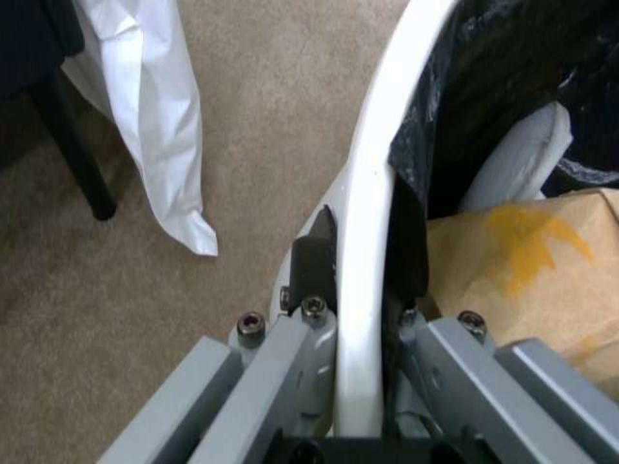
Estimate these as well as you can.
Give me the range from the camera to the spot at (587, 427). In cm, please. Just the number.
6.6
So how far away from us is the spot at (405, 372) in this picture? In cm, please. Just the number.
10.0
please estimate depth for the spot at (89, 216)
In cm, please. Just the number.
39.8
What depth would a depth sensor at the camera report for the spot at (77, 37)? In cm, please. Just the number.
23.8
The spot at (77, 37) to the spot at (358, 53), how far? In cm, please. Just the number.
48.6
The spot at (358, 53) is how far from the camera? In cm, please. Just the number.
61.2
Need the farther of the spot at (165, 80) and the spot at (131, 252) from the camera.
spot at (131, 252)
